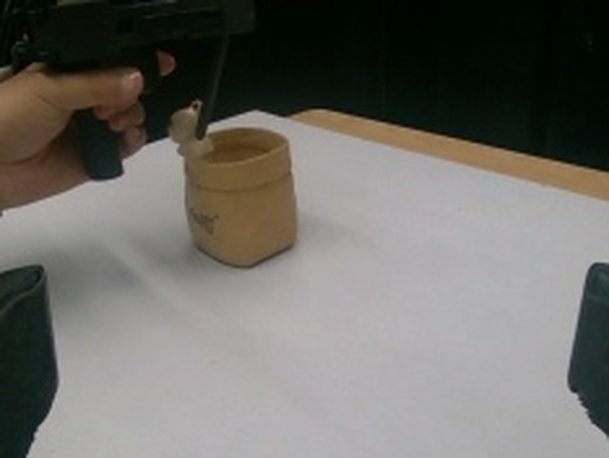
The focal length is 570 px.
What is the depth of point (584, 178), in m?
0.49
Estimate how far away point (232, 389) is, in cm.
28.7
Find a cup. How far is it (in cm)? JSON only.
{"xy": [240, 196], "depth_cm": 37.1}
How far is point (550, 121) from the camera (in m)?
1.48
